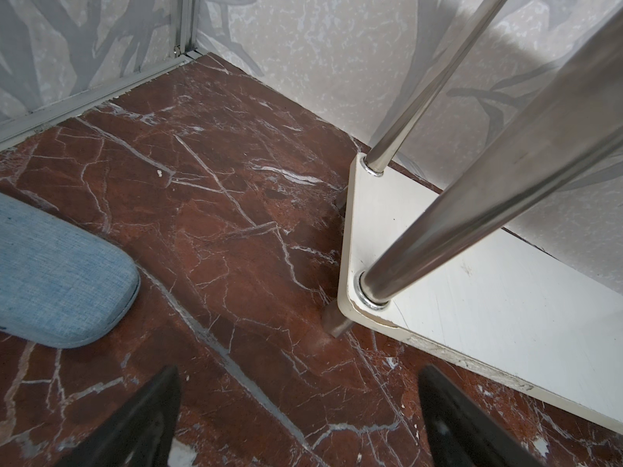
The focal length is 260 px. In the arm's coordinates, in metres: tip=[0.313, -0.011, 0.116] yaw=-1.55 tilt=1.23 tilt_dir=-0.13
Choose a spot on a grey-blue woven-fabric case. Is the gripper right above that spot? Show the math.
Grey-blue woven-fabric case: at (21, 273)
Going straight down, the gripper lands at: (231, 429)
Error right in the picture ≈ -0.133 m
Error up in the picture ≈ 0.055 m
Picture right, in the arm's axes = (cos(yaw), sin(yaw)) = (cos(-1.55), sin(-1.55)) = (0.021, -1.000)
Picture up, in the arm's axes = (-sin(yaw), cos(yaw)) = (1.000, 0.021)
Move = error right · picture right + error up · picture up = -0.133 · (0.021, -1.000) + 0.055 · (1.000, 0.021) = (0.052, 0.134) m
Goal = tip + move = (0.313, -0.011) + (0.052, 0.134) = (0.365, 0.123) m
Distance to move = √(0.052² + 0.134²) = 0.144 m
Lined up (within 0.02 m)? 0.144 ≥ 0.02, so no
